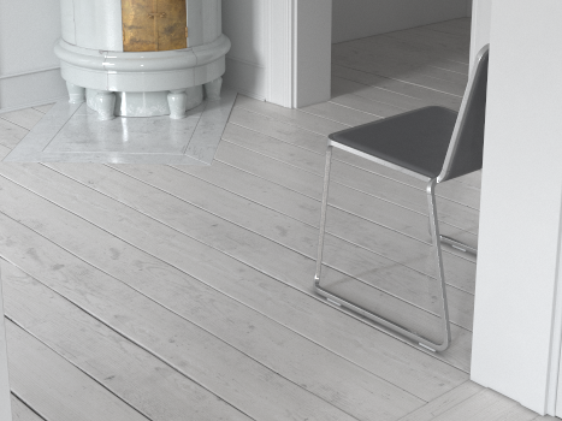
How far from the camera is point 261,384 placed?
262 centimetres

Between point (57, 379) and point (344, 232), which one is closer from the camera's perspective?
point (57, 379)

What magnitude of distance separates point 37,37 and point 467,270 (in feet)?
7.98

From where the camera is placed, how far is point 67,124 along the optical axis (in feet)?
14.9

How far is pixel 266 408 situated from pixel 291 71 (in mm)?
2449

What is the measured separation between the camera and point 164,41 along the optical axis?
14.6 feet

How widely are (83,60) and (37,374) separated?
2095 millimetres

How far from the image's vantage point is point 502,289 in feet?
8.12

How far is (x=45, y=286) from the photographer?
123 inches

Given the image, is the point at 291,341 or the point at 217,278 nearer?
the point at 291,341

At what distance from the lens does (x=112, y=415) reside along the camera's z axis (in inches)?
98.4

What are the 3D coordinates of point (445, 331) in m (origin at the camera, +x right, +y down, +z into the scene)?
(0.41, 0.30, 2.70)

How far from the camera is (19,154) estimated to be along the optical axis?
13.7 feet

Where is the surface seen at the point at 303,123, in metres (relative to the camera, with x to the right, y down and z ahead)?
(0.10, -0.38, 4.57)

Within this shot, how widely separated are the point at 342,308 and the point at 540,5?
112 centimetres

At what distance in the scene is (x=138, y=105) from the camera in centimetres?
462

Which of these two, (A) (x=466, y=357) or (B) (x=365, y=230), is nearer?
(A) (x=466, y=357)

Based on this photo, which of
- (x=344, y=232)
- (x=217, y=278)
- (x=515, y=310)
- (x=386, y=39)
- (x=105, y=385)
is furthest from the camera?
(x=386, y=39)

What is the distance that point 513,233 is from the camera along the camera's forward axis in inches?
94.7

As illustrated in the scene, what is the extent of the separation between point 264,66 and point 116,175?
1141mm

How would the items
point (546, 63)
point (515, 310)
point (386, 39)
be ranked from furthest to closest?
1. point (386, 39)
2. point (515, 310)
3. point (546, 63)

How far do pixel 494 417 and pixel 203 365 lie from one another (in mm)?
719

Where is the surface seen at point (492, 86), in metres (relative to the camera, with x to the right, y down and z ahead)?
(0.47, -0.28, 2.34)
